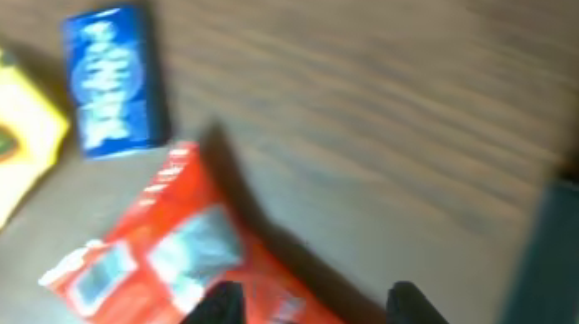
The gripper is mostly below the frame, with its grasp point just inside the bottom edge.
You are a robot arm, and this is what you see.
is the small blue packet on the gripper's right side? No
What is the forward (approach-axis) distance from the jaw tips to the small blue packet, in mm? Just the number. 193
